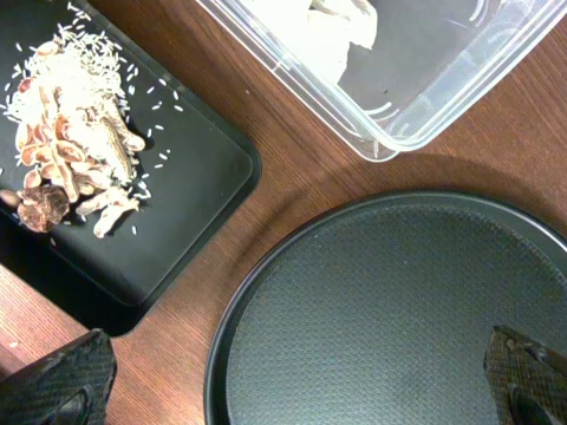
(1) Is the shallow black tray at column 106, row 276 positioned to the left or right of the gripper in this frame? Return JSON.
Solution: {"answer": "left"}
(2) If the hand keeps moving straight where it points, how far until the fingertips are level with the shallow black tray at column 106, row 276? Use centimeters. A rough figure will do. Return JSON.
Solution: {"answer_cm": 19}
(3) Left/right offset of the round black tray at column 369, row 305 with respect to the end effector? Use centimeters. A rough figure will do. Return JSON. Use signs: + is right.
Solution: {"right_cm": 6}
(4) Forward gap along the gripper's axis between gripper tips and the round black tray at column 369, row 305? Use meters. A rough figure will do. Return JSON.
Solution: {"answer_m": 0.19}
